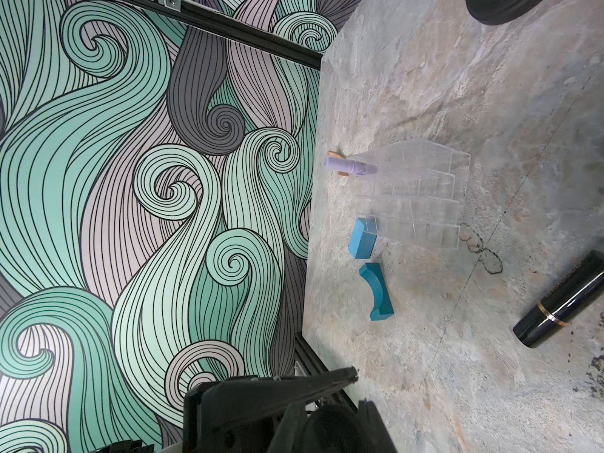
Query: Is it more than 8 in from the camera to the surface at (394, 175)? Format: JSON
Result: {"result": true}
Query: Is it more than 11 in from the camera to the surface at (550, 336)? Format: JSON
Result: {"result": false}
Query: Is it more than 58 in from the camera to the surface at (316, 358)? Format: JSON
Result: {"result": false}
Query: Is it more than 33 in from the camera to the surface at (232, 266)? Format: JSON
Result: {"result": false}
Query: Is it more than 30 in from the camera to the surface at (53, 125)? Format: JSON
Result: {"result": false}
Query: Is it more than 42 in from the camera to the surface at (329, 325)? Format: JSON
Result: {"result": false}
